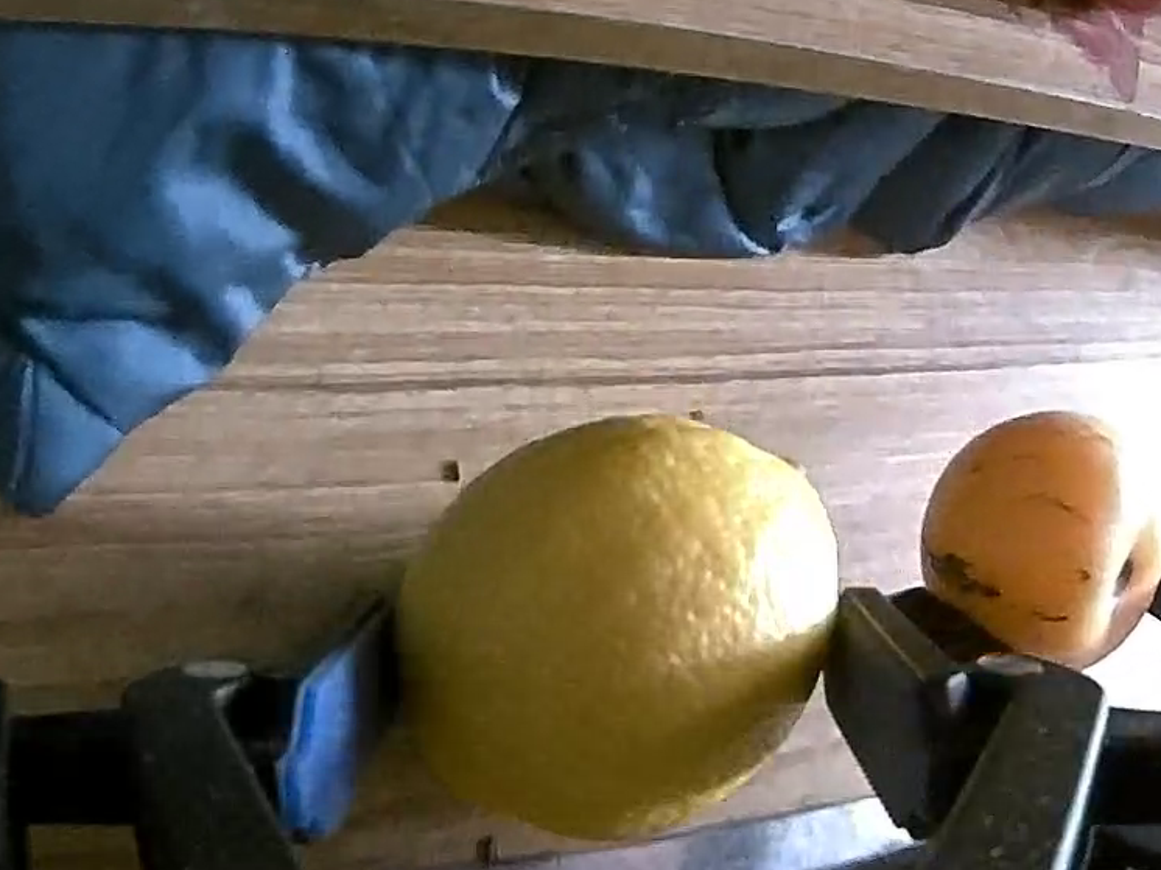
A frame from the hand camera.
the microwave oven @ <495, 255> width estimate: Can't see any microwave oven
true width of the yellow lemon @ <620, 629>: 5.0 cm
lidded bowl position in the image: Not in frame
